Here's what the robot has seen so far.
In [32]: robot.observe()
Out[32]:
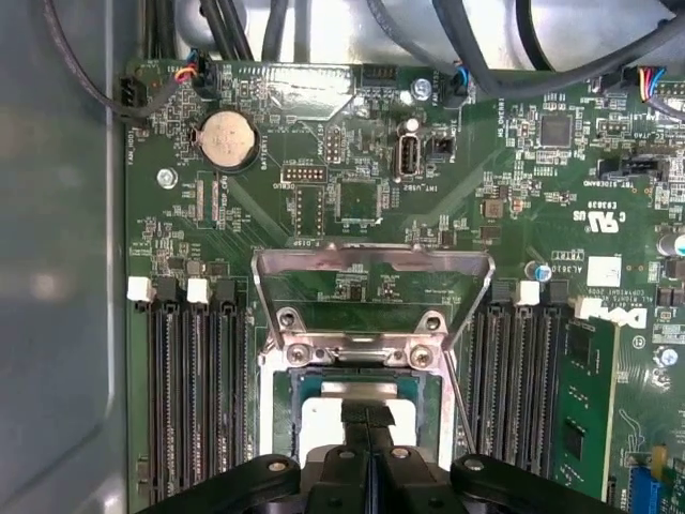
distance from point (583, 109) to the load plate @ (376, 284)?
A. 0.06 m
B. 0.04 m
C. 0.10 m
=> C.
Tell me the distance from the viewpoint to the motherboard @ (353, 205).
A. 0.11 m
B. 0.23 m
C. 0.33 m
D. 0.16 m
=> D.
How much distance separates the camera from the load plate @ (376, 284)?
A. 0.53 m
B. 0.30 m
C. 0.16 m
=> C.
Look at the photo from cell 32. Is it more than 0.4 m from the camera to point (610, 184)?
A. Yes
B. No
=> B.
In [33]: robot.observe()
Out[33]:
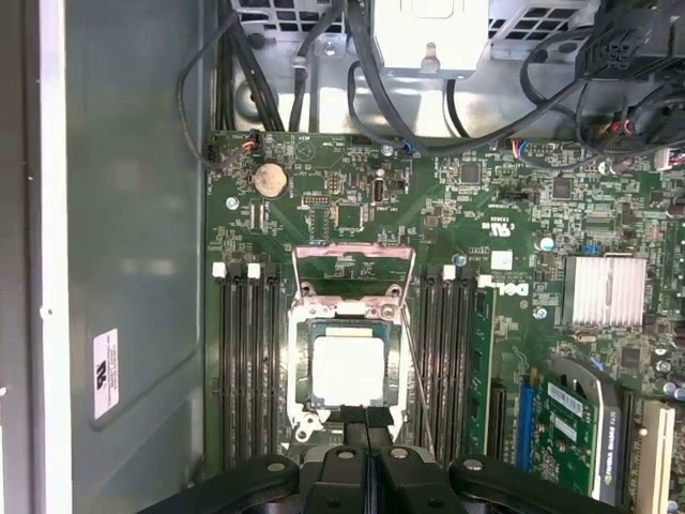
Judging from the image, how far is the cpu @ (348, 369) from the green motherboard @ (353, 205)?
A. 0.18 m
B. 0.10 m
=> B.
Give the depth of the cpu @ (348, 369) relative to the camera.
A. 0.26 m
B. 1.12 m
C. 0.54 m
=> A.
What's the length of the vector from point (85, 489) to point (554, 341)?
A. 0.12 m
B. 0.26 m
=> B.
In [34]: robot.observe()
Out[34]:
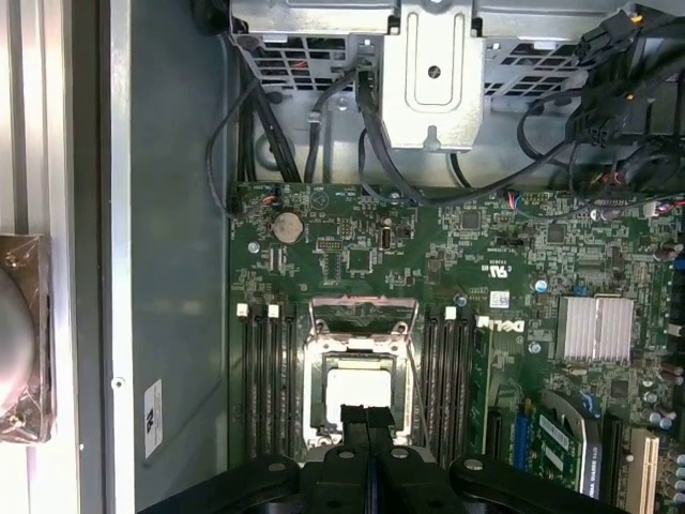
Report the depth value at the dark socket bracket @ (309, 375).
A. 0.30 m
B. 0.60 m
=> A.
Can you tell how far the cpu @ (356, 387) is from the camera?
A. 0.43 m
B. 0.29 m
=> B.
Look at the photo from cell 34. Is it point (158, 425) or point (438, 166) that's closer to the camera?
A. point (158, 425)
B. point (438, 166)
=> A.
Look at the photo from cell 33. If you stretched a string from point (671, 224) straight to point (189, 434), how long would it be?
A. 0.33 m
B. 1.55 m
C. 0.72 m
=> A.
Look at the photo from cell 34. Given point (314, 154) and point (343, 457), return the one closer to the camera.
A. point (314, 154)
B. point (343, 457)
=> B.
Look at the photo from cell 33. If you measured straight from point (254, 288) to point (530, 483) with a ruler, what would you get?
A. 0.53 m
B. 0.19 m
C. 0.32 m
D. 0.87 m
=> B.
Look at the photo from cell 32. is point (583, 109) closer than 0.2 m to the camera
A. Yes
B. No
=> A.
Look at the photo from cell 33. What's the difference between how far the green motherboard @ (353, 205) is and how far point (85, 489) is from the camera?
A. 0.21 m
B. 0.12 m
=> B.
